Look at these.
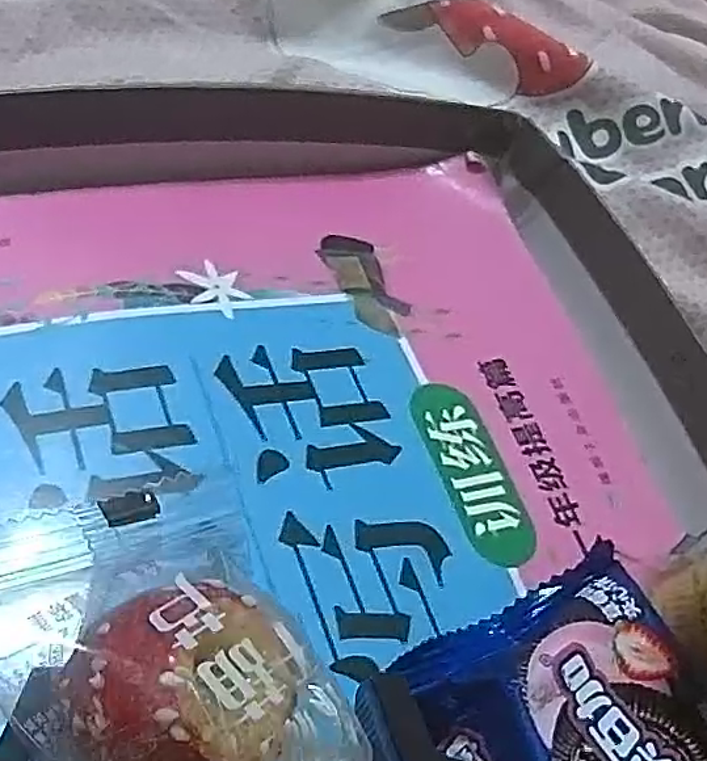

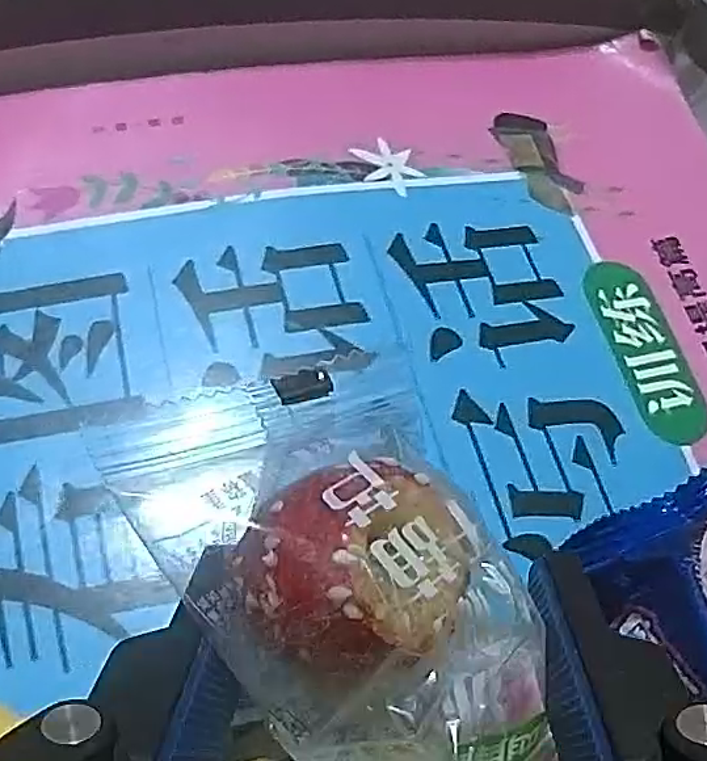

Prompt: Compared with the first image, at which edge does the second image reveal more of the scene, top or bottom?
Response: bottom

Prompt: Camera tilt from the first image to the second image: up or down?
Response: down

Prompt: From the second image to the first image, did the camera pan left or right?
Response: right

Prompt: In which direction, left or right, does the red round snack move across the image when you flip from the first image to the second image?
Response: right

